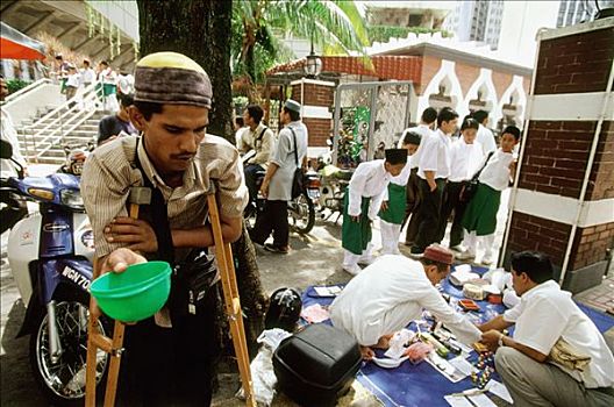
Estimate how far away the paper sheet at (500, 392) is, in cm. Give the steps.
Opposite edges: (485, 387), (513, 401)
Physical size ≈ 24.2 cm
Apparent size = √((513 - 485)² + (401 - 387)²) = 31 px
Focal length ≈ 360 px
Distance from the camera = focal length · physical size / apparent size = 360 · 24.2 / 31 = 281.0 cm
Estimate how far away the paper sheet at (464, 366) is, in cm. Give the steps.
Opposite edges: (453, 358), (471, 374)
Physical size ≈ 20.7 cm
Apparent size = √((471 - 453)² + (374 - 358)²) = 24 px
Distance from the camera = focal length · physical size / apparent size = 360 · 20.7 / 24 = 310.5 cm
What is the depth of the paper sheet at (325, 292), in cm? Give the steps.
Opposite edges: (313, 289), (341, 288)
Physical size ≈ 32.0 cm
Apparent size = √((341 - 313)² + (289 - 288)²) = 28 px
Distance from the camera = focal length · physical size / apparent size = 360 · 32.0 / 28 = 411.4 cm
